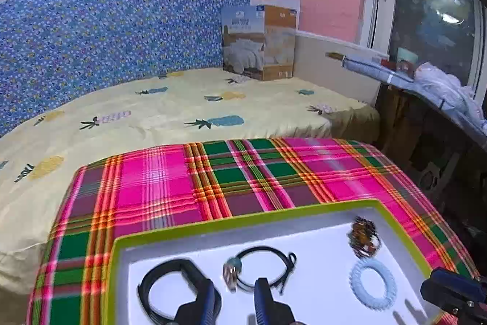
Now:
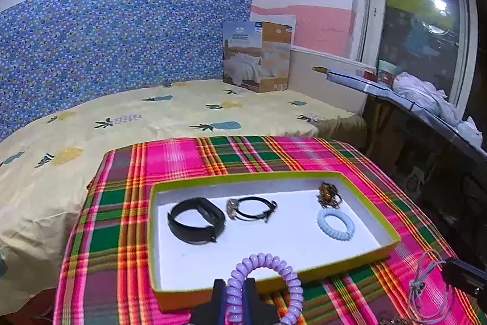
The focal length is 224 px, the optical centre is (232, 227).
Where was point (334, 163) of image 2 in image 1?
[362, 176]
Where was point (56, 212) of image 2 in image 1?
[30, 243]
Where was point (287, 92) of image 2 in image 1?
[293, 80]
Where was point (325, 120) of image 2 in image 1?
[337, 111]
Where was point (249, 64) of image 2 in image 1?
[251, 51]
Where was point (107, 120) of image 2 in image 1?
[94, 119]
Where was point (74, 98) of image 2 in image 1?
[62, 96]
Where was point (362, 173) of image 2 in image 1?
[395, 189]
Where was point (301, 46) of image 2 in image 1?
[307, 31]
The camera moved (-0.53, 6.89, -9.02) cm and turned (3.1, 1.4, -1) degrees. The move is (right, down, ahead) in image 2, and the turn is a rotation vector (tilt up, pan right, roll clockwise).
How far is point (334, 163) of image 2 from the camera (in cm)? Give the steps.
In image 1: (362, 176)
Lens distortion: too large to triangulate
Estimated depth: about 41.1 cm
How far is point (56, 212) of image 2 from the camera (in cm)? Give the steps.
In image 1: (30, 243)
Lens distortion: too large to triangulate
Estimated depth: about 35.8 cm
